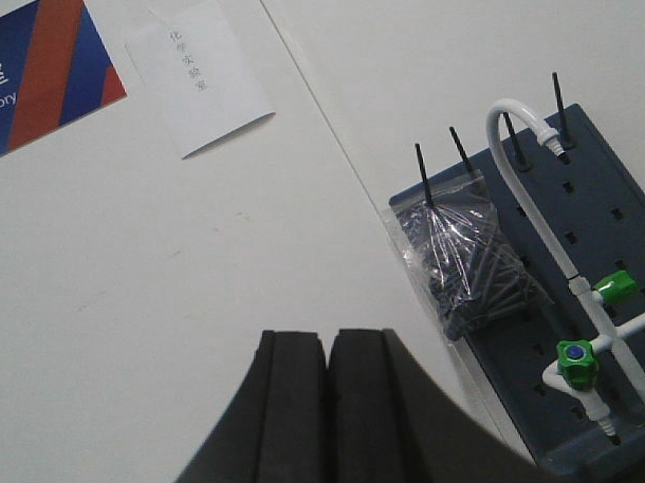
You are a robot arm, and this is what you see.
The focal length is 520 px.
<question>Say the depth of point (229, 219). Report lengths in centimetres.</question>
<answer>about 100.1cm</answer>
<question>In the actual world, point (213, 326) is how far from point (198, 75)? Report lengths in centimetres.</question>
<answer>about 50.9cm</answer>
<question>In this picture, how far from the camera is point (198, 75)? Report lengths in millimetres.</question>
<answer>about 1065mm</answer>
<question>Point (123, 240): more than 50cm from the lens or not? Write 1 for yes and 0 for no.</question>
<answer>1</answer>
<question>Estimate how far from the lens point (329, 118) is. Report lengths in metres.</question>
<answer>about 1.024m</answer>
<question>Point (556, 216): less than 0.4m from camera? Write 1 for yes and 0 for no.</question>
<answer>0</answer>
